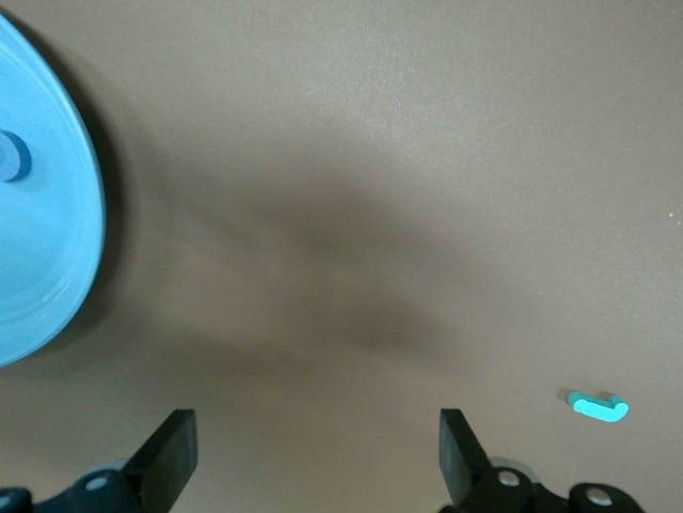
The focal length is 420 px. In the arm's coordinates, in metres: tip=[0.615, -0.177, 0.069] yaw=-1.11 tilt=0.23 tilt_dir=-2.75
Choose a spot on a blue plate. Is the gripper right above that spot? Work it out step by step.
Blue plate: pixel (50, 184)
Spot straight below the gripper: (328, 327)
Error right in the image ≈ -0.138 m
Error up in the image ≈ 0.085 m
Image right, in the arm's axes = (cos(yaw), sin(yaw)) = (cos(-1.11), sin(-1.11)) = (0.445, -0.896)
Image up, in the arm's axes = (-sin(yaw), cos(yaw)) = (0.896, 0.445)
Move = error right × image right + error up × image up = -0.138 × (0.445, -0.896) + 0.085 × (0.896, 0.445) = (0.015, 0.161) m
Target = tip + move = (0.615, -0.177) + (0.015, 0.161) = (0.630, -0.016) m
Distance to move = √(0.015² + 0.161²) = 0.162 m
Lined up (within 0.02 m)? 0.162 ≥ 0.02, so no
